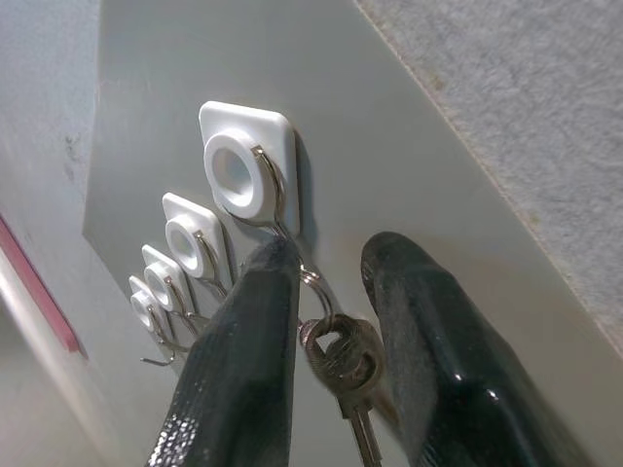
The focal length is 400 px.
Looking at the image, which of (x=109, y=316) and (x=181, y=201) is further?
(x=109, y=316)

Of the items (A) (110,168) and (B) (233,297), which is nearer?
(B) (233,297)

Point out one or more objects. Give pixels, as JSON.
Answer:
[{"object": "key ring", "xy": [313, 282]}]

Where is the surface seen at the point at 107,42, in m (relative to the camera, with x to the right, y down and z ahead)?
(-0.087, -0.080, 0.168)

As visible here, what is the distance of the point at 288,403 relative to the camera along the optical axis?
0.06 metres

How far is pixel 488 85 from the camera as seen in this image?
7.7 cm

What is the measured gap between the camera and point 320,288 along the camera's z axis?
13.3cm

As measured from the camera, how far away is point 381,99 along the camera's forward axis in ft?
0.30

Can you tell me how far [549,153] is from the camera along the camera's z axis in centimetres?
7.5

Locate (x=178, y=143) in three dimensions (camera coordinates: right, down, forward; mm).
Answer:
(-53, -34, 156)

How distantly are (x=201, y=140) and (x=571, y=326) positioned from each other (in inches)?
4.91

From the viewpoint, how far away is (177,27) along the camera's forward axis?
0.417ft

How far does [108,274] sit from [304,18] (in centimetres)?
29.7

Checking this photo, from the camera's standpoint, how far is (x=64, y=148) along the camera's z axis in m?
0.28

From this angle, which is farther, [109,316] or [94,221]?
[109,316]

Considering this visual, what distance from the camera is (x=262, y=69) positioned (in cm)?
10.9

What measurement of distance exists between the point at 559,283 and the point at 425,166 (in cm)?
3.7
